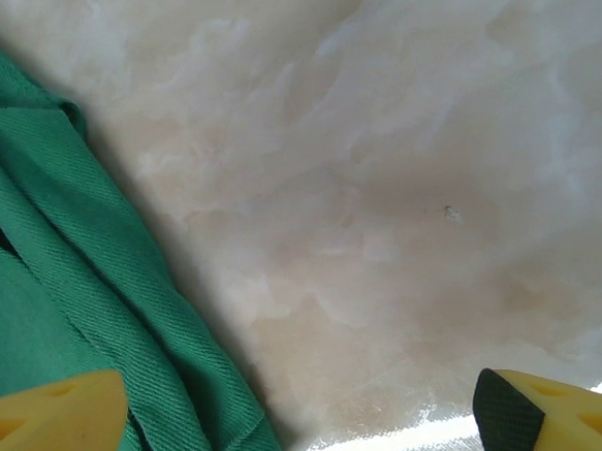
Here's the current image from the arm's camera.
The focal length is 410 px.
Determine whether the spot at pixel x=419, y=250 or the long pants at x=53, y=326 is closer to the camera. the spot at pixel x=419, y=250
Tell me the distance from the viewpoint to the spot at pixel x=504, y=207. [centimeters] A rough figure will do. about 12 centimeters
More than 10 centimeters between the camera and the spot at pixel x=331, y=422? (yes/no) yes
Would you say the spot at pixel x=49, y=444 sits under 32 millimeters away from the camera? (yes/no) no
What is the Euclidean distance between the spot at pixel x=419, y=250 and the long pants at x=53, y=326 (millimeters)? about 153 millimeters
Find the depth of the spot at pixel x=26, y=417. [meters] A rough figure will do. about 0.07 meters
